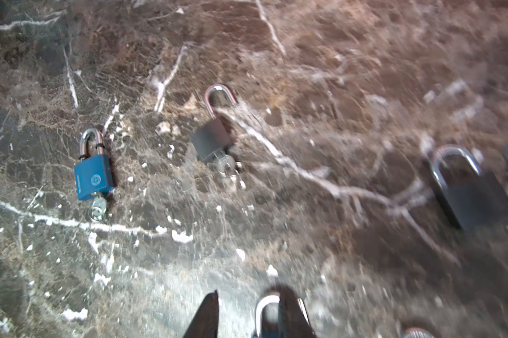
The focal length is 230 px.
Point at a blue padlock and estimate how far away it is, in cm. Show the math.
Position in the image: (93, 174)
Edges: (74, 166), (108, 159)
Apparent size = sqrt((108 - 74)^2 + (166 - 159)^2) = 35 px
True size ≈ 3.6 cm
Depth = focal length * true size / apparent size = 230 * 3.6 / 35 = 23.7 cm
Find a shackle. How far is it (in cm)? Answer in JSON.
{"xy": [449, 149], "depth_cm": 15.9}
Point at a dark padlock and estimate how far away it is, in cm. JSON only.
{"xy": [475, 204], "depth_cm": 14.2}
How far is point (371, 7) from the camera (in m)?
0.189
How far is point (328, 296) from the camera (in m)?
0.167
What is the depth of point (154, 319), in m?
0.200
